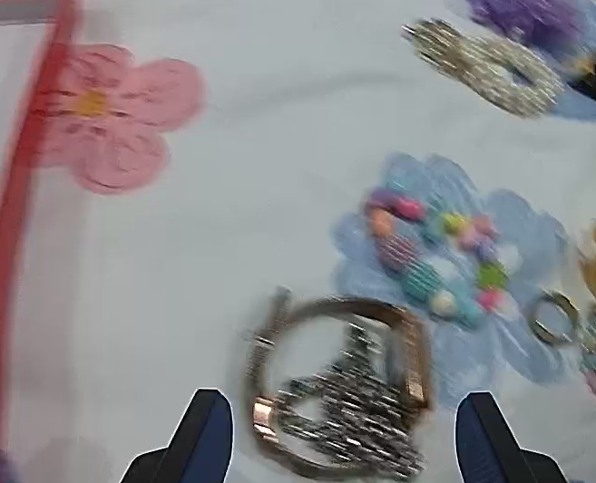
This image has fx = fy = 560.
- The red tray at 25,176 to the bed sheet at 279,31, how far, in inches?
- In the real scene, the red tray at 25,176 and the bed sheet at 279,31 are separated by 5.4 inches, point to point.
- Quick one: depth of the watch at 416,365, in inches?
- The camera is separated from the watch at 416,365 by 6.8 inches.
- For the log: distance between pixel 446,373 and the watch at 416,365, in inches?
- Straight-line distance, pixel 446,373 to the watch at 416,365: 1.0 inches.
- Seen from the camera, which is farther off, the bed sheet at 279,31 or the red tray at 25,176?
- In this photo, of the bed sheet at 279,31 and the red tray at 25,176, the more distant one is the bed sheet.
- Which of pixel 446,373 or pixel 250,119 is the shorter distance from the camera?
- The nearer to the camera, of pixel 446,373 and pixel 250,119, is pixel 446,373.
